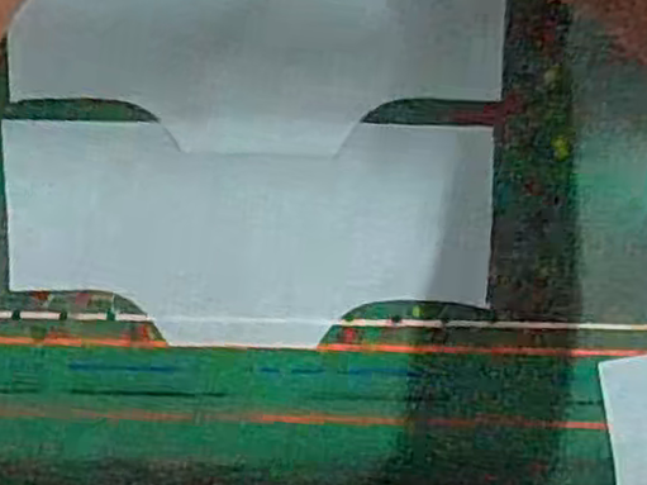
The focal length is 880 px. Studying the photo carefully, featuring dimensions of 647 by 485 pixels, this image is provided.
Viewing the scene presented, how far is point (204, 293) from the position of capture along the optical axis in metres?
0.55

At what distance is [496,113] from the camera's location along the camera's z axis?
1.730 ft

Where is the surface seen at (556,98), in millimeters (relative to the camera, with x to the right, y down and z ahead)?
(137, -85, 521)

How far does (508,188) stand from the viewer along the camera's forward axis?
1.750ft

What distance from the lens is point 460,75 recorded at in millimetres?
523

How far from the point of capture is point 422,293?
538 mm

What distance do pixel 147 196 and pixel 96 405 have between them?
5.29 inches

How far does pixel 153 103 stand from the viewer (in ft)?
1.74

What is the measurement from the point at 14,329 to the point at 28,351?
0.02m

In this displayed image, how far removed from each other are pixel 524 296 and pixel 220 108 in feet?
0.71

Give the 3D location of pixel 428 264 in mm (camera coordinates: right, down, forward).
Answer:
(64, 13, 537)

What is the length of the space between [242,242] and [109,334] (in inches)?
3.99

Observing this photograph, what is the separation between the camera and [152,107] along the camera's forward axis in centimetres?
53.2

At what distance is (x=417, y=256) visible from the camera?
1.759ft

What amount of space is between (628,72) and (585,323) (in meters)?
0.15

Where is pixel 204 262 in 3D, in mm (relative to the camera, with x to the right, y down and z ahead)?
(-74, 13, 546)

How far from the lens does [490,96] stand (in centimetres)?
52.5

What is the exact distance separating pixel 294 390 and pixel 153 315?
0.325 feet
